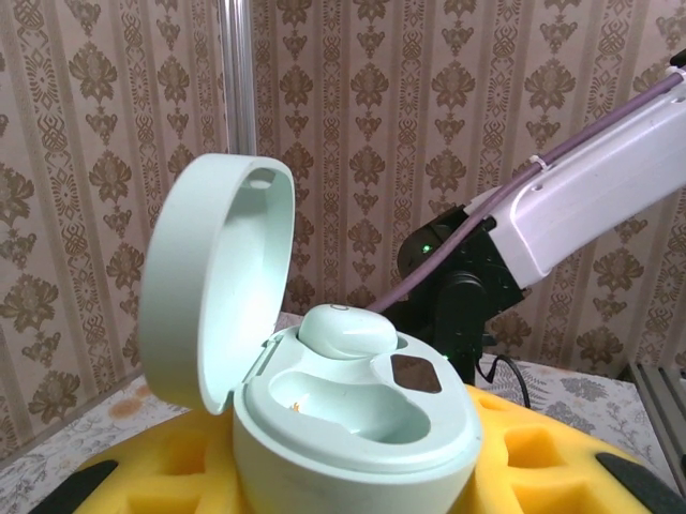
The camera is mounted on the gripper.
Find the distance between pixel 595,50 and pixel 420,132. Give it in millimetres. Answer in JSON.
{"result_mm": 267}
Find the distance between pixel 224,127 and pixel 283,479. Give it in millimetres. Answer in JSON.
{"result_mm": 821}
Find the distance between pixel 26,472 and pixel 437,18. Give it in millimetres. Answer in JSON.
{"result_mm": 808}
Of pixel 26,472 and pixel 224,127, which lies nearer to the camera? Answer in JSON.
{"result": "pixel 26,472"}
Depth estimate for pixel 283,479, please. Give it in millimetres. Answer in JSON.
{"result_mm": 52}
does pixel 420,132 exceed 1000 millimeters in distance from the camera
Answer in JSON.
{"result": false}
